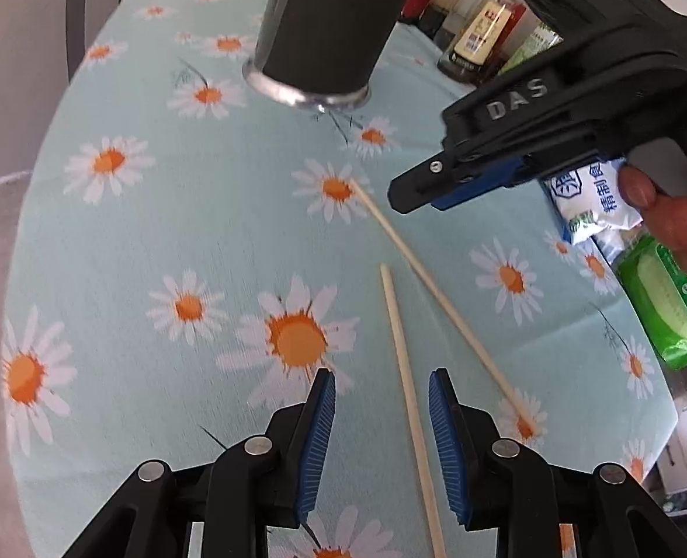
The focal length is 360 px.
Query: depth of the green pack at (675, 297)
Measure in millimeters.
Result: Roughly 236 mm.
Query: Between the green pack at (675, 297) and the tall black cup at (336, 0), what's the distance, in millimeters?
Result: Roughly 389 mm.
Query: Camera-to-tall black cup at (336, 0) range, in millimeters?
Result: Roughly 195 mm.
Query: Is the surface at (433, 176) further back in the scene than the surface at (372, 243)? (yes/no)
Result: No.
Query: Which one is farther, camera-wise: the surface at (317, 27) or the surface at (505, 61)?
Result: The surface at (505, 61).
Query: From where the camera sits, does the surface at (479, 133) lie nearer than the surface at (396, 90)? (yes/no)
Result: Yes.
